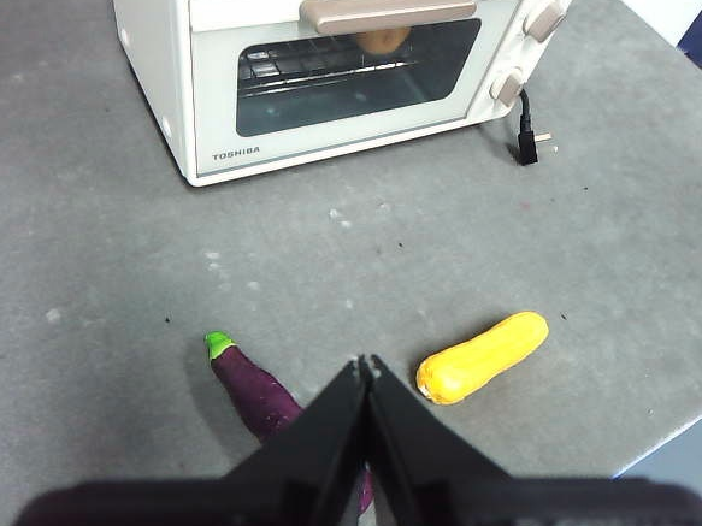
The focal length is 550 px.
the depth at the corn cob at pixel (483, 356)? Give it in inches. 16.7 in
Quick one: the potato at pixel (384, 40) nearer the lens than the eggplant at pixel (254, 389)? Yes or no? no
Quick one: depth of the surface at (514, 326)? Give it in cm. 44.6 cm
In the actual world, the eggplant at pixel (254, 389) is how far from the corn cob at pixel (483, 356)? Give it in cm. 17.6 cm
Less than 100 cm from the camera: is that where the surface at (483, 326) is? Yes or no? yes
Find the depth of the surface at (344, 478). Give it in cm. 9.3 cm
